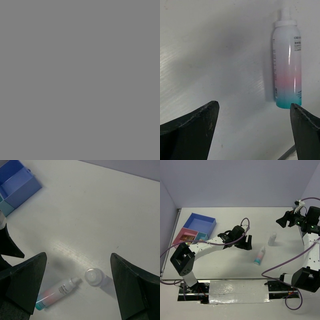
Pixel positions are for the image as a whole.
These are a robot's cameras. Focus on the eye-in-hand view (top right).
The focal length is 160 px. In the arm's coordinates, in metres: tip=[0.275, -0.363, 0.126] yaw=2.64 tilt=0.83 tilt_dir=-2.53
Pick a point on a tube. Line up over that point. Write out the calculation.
Tube: pixel (287, 67)
Going straight down, the gripper lands at: (225, 88)
Offset right in the image ≈ 0.086 m
Offset up in the image ≈ 0.034 m
Image right, in the arm's axes = (cos(yaw), sin(yaw)) = (cos(2.64), sin(2.64)) = (-0.877, 0.481)
Image up, in the arm's axes = (-sin(yaw), cos(yaw)) = (-0.481, -0.877)
Move = offset right · image right + offset up · image up = 0.086 · (-0.877, 0.481) + 0.034 · (-0.481, -0.877) = (-0.092, 0.012) m
Goal = tip + move = (0.275, -0.363) + (-0.092, 0.012) = (0.183, -0.351) m
Distance to move = √((-0.092)² + 0.012²) = 0.093 m
Lined up before the move (within 0.02 m)? 0.093 ≥ 0.02, so no
